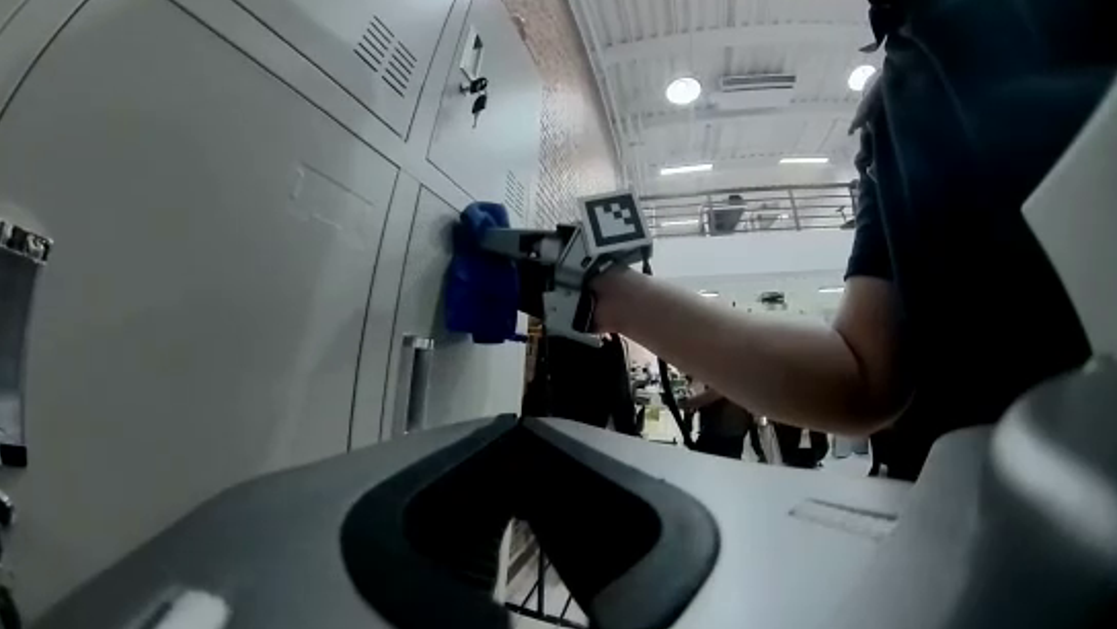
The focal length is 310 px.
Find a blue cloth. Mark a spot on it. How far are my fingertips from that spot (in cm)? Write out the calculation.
Where the fingertips would meet: at (539, 413), depth: about 11.0 cm
Blue cloth: at (483, 286), depth: about 35.2 cm
Forward = object depth - fingertip depth = 35.2 - 11.0 = 24.2 cm
Right of the fingertips: about -4.8 cm
Down from the fingertips: about -3.5 cm
Total distance = sqrt(forward^2 + right^2 + down^2) = sqrt(24.2^2 + (-4.8)^2 + (-3.5)^2) = 24.9 cm
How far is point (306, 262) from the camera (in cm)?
18.6
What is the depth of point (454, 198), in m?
0.34
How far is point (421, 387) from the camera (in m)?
0.28
